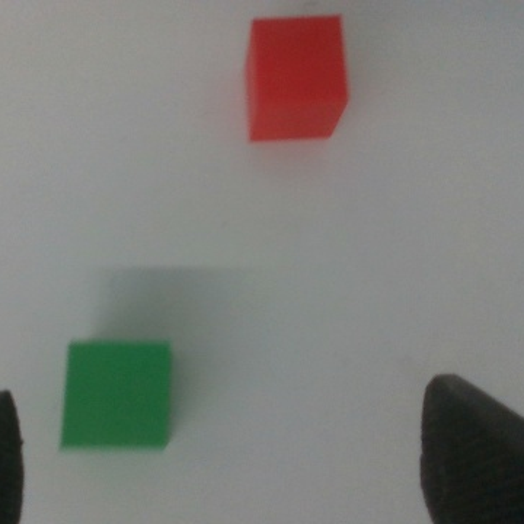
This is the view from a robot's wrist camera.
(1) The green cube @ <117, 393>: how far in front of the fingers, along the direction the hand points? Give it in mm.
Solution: 169
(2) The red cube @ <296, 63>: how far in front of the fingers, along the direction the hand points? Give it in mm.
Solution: 265
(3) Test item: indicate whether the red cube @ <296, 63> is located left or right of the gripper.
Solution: right
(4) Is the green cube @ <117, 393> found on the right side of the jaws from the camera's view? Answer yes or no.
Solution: no
